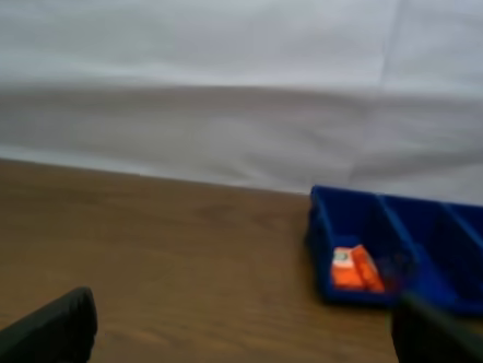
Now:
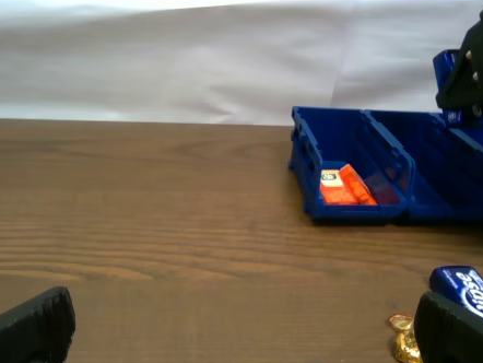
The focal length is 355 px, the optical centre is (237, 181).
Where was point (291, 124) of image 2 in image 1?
[309, 194]
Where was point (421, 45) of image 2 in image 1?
[436, 134]
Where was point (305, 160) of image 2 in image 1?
[320, 241]
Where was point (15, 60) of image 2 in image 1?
[67, 117]
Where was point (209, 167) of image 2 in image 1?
[230, 234]
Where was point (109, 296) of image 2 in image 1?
[132, 358]
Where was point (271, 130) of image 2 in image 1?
[289, 200]
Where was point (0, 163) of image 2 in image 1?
[42, 211]
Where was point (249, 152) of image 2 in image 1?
[268, 221]
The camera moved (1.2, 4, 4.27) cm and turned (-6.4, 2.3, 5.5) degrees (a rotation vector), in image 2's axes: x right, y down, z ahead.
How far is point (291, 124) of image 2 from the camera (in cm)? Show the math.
In image 1: (309, 194)
Lens distortion: small
With the camera's turn undone = (309, 194) rotated by (6.4, -2.3, -5.5) degrees = (293, 148)
Parallax in y = 148 - 124 = 24 px
Pixels from centre = 148 - 181 = -33 px
Depth = (focal length * move down - pixels from centre * move ahead) / parallax = (355 * 4 - (-33) * 4.27) / 24 = (1420 - (-140.91)) / 24 = 1560.91 / 24 = 65.0 cm
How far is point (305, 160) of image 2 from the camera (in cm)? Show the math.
In image 1: (320, 241)
Lens distortion: small
With the camera's turn undone = (320, 241) rotated by (6.4, -2.3, -5.5) degrees = (308, 193)
Parallax in y = 193 - 160 = 33 px
Pixels from centre = 193 - 181 = 12 px
Depth = (focal length * move down - pixels from centre * move ahead) / parallax = (355 * 4 - 12 * 4.27) / 33 = (1420 - 51.24) / 33 = 1368.76 / 33 = 41.5 cm
